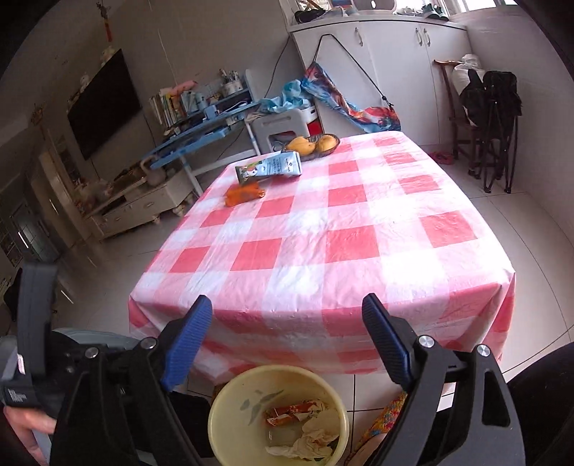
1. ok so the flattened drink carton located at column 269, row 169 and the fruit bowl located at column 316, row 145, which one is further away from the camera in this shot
fruit bowl
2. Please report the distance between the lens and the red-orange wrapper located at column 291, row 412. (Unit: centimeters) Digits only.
36.9
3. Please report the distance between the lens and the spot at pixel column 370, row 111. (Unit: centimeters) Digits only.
105.4
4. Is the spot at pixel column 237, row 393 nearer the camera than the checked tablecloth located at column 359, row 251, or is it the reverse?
checked tablecloth located at column 359, row 251
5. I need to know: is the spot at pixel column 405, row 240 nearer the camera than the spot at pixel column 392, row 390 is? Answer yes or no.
Yes
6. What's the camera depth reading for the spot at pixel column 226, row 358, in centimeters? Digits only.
35.9
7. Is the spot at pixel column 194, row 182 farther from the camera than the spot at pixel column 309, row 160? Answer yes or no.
Yes
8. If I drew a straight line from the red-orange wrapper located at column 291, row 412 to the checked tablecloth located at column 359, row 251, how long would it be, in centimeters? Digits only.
39.7
